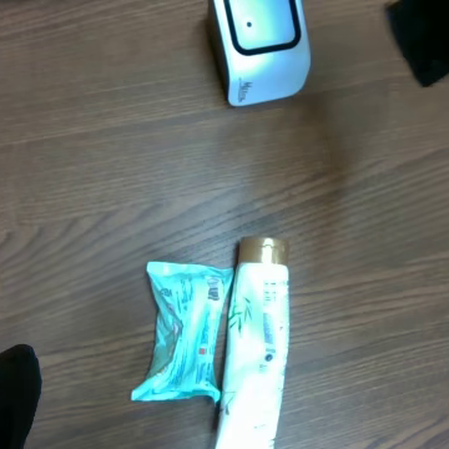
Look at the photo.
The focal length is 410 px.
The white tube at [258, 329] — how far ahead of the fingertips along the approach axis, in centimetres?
21.7 centimetres.
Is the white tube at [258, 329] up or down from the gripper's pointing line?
In the gripper frame, pointing straight at the white tube at [258, 329] requires the gripper to move down.
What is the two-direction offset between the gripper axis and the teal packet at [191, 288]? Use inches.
Go 2.0 inches to the left and 5.8 inches down.
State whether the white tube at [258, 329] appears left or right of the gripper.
I'd say right.
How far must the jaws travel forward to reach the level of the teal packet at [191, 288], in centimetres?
24.4 centimetres along the approach axis.
